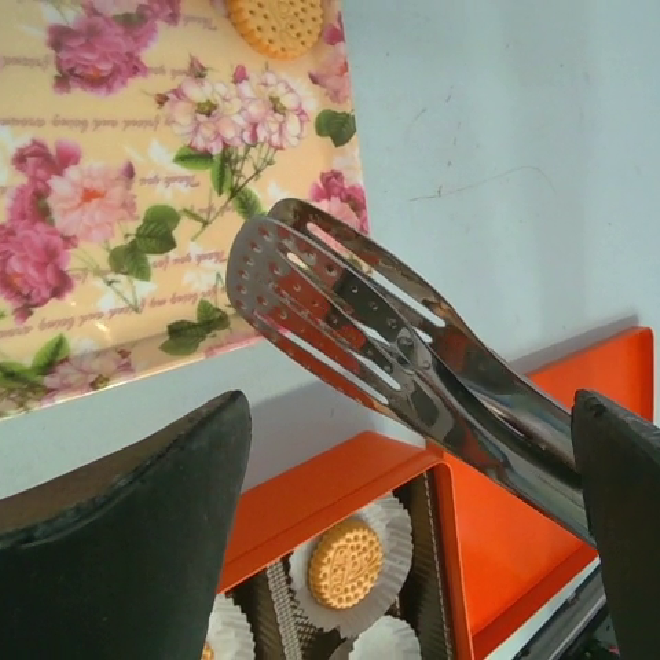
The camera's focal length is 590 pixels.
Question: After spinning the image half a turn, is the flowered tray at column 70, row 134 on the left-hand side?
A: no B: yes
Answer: A: no

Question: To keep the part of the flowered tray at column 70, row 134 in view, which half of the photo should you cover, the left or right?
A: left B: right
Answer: B: right

